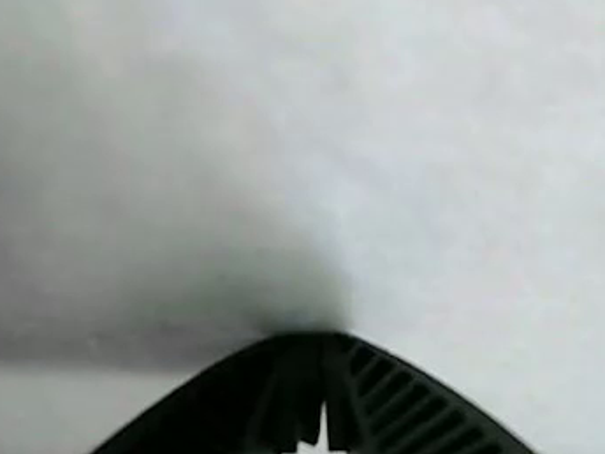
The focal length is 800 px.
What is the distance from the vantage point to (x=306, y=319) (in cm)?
14.3

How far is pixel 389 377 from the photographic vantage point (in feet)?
0.359

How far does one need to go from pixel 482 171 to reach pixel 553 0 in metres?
0.031

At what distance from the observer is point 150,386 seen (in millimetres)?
151

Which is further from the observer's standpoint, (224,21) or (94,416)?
(94,416)

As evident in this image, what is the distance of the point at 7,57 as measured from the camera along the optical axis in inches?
3.42

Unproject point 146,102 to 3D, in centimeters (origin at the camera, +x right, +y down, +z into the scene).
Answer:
(-1.8, -1.5, 9.5)

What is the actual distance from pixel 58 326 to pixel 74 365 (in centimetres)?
1.3

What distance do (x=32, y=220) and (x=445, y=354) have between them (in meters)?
0.091

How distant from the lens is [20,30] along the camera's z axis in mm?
84

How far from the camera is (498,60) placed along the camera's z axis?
10.0 cm

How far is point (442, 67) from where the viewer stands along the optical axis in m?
0.099

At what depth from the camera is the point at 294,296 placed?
13.6 centimetres

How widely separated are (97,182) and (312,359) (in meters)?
0.044

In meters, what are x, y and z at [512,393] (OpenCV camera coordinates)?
(0.050, 0.040, 0.189)

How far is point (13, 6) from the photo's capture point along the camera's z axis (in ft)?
0.269

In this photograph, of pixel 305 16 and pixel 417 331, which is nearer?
pixel 305 16

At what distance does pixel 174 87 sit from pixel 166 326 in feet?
0.176

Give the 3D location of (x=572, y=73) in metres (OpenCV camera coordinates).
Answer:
(0.036, -0.020, 0.104)
